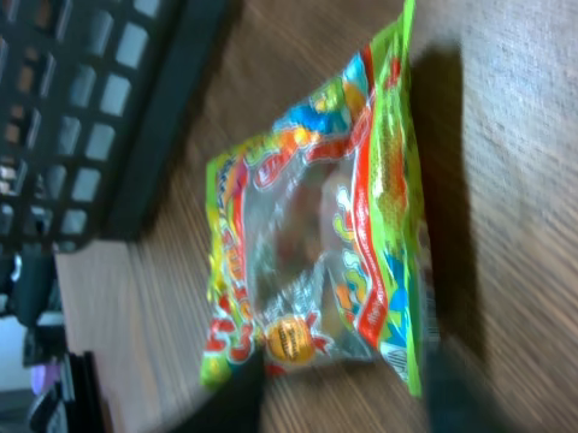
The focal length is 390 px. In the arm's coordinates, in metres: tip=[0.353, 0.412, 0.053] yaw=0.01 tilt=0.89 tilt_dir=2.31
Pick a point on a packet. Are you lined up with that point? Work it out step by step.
Packet: pixel (320, 294)
Going straight down, the gripper lands at: (455, 336)
Offset right in the picture ≈ -0.046 m
Offset up in the picture ≈ 0.014 m
Picture right, in the arm's axes = (cos(yaw), sin(yaw)) = (cos(0.01), sin(0.01)) = (1.000, 0.010)
Picture up, in the arm's axes = (-sin(yaw), cos(yaw)) = (-0.010, 1.000)
Move = offset right × picture right + offset up × picture up = -0.046 × (1.000, 0.010) + 0.014 × (-0.010, 1.000) = (-0.046, 0.014) m
New position = tip + move = (0.353, 0.412) + (-0.046, 0.014) = (0.307, 0.426) m
Distance to move = √((-0.046)² + 0.014²) = 0.048 m
Lined up (within 0.02 m)? 0.048 ≥ 0.02, so no
